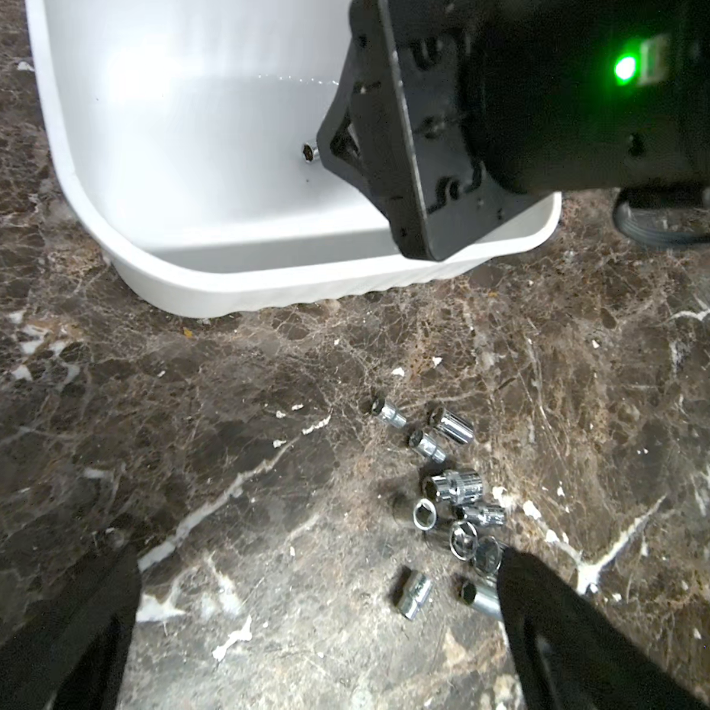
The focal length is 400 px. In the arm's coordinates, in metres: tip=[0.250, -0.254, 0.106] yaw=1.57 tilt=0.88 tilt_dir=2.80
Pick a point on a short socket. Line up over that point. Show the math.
Short socket: pixel (447, 422)
Where the gripper would land: (247, 538)
Gap right in the picture: about 0.106 m
Gap up in the picture: about 0.052 m
Picture right, in the arm's axes = (cos(yaw), sin(yaw)) = (cos(1.57), sin(1.57)) = (0.001, 1.000)
Picture up, in the arm's axes = (-sin(yaw), cos(yaw)) = (-1.000, 0.001)
Move = gap right * picture right + gap up * picture up = 0.106 * (0.001, 1.000) + 0.052 * (-1.000, 0.001) = (-0.052, 0.106) m
Goal = tip + move = (0.250, -0.254) + (-0.052, 0.106) = (0.198, -0.148) m
Length of the move = sqrt((-0.052)^2 + 0.106^2) = 0.118 m
Lined up before moving (within 0.02 m)? 0.118 >= 0.02, so no
